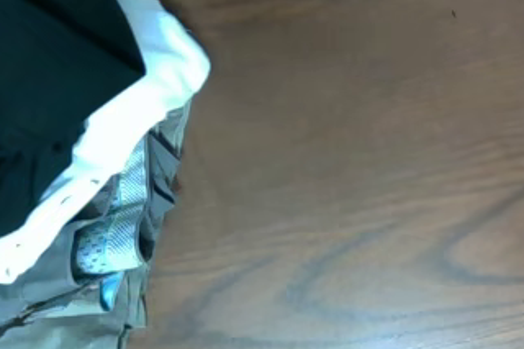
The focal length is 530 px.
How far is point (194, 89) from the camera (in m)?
0.377
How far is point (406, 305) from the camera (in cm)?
41.2
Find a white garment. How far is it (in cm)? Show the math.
Location: (120, 122)
Edge pixels: (16, 279), (170, 15)
Size in pixels = sqrt((170 - 16)**2 + (279 - 15)**2) = 306 px
True size ~ 20.6 cm
Depth = focal length * true size / size in pixels = 530 * 20.6 / 306 = 35.7 cm
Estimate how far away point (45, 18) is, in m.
0.271
